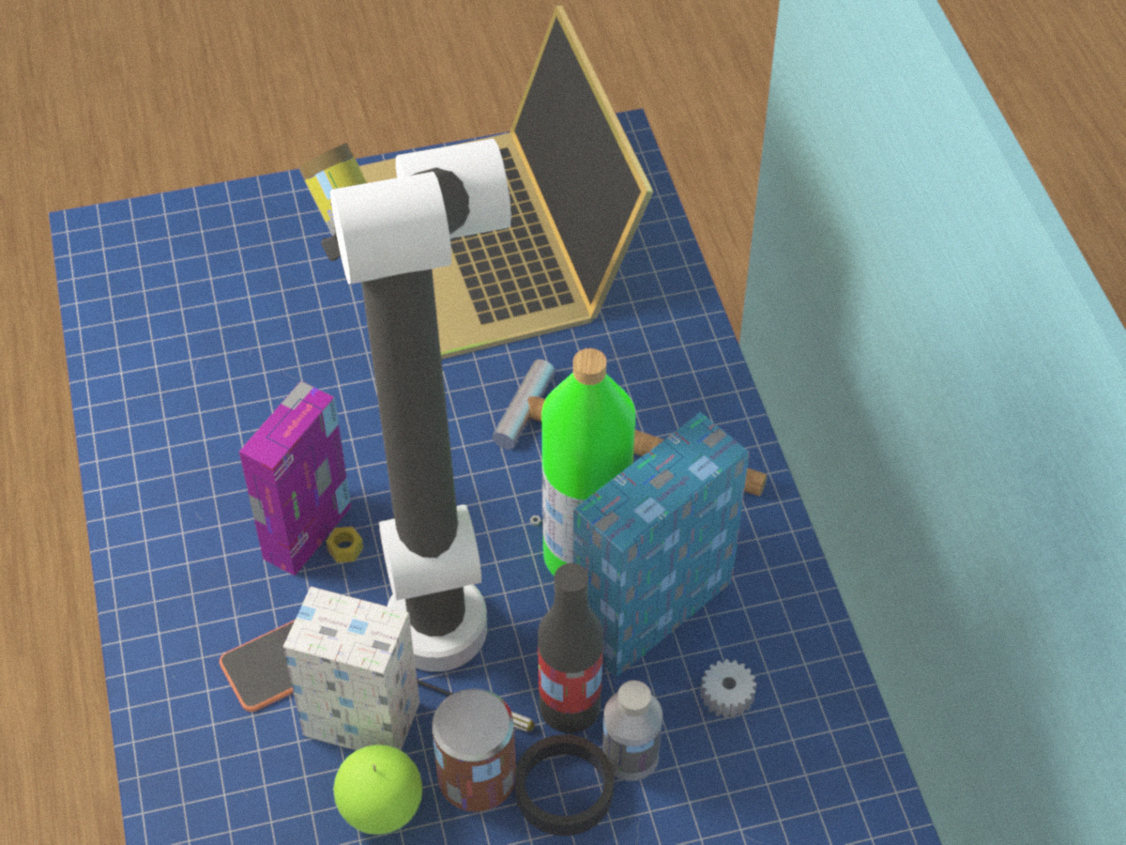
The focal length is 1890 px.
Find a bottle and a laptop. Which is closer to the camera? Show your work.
Bottle: at (632, 731), depth ≈ 173.3 cm
Laptop: at (553, 211), depth ≈ 221.8 cm
Compare the depths: 173.3 < 221.8
Closer to the camera: bottle
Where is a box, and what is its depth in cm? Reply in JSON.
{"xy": [661, 538], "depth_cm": 173.6}
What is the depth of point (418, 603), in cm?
181.3
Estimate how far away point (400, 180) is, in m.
1.495
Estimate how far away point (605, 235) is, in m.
2.097
